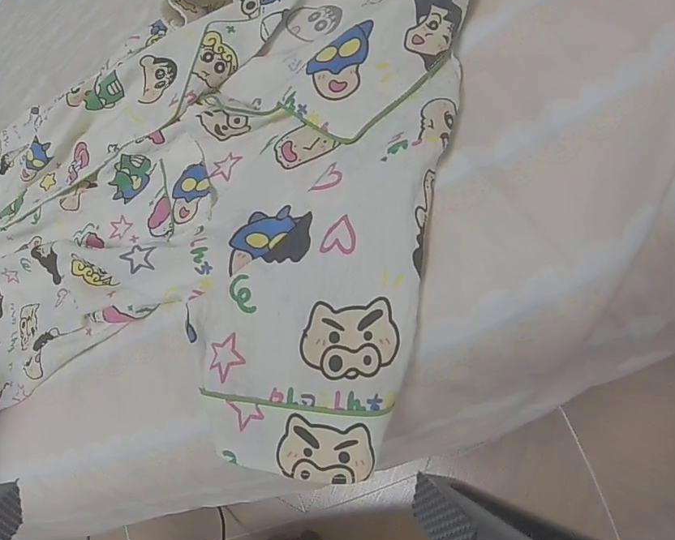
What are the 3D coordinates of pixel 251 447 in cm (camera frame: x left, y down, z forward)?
(4.4, 9.8, 21.9)

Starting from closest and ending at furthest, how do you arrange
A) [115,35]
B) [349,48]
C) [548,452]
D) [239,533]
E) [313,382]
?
[313,382], [349,48], [115,35], [548,452], [239,533]

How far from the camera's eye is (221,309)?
24.5 cm

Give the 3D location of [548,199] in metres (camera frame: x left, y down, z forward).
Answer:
(-0.110, -0.035, 0.216)

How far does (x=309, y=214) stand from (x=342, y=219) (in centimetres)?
2.1

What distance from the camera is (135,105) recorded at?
345mm

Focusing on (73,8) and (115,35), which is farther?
(73,8)

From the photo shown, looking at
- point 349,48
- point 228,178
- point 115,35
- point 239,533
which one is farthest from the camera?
point 239,533

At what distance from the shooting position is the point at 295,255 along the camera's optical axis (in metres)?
0.234

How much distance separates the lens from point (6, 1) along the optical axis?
82.3 cm

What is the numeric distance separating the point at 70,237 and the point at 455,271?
329 mm

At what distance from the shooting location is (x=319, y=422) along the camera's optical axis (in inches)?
8.34

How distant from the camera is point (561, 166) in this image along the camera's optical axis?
0.218 metres

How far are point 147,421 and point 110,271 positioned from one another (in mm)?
110

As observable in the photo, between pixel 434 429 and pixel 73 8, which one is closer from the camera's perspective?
pixel 434 429

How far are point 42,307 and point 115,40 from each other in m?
0.342

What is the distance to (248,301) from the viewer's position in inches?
9.43

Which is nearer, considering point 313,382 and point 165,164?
point 313,382

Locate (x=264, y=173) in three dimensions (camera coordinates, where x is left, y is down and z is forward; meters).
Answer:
(0.045, -0.062, 0.264)

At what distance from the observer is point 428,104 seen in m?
0.241

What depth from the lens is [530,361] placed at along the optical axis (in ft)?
0.742

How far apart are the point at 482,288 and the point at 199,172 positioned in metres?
0.205

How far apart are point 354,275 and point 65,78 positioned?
20.10 inches
